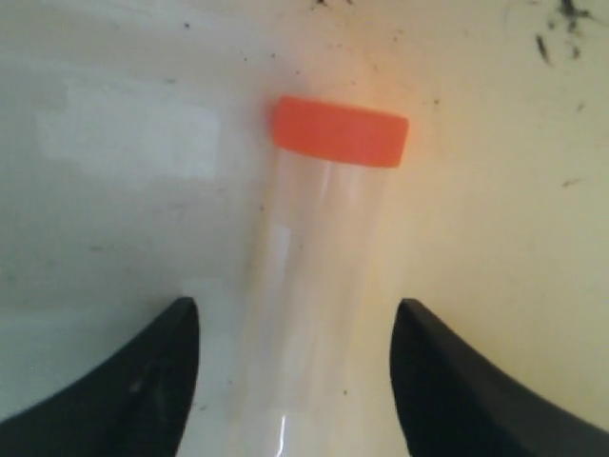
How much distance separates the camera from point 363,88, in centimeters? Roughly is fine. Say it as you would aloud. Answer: thirteen centimetres
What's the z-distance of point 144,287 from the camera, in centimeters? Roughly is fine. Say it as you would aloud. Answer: twelve centimetres
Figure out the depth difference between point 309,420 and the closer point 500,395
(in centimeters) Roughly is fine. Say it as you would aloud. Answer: eight centimetres
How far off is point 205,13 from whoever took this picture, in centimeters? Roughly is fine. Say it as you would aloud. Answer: eleven centimetres
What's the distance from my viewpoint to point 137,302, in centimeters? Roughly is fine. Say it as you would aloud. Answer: twelve centimetres
